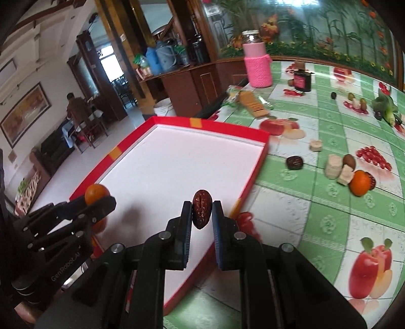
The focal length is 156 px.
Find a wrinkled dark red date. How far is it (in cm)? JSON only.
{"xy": [201, 215], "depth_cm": 10.7}
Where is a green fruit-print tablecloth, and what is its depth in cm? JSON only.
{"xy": [316, 215], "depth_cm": 13.1}
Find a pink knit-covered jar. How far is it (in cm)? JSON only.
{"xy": [258, 68], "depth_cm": 36.1}
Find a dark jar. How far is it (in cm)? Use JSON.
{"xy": [302, 81], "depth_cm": 31.6}
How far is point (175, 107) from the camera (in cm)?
167.3
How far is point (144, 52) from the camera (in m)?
1.506
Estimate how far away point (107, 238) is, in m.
0.174
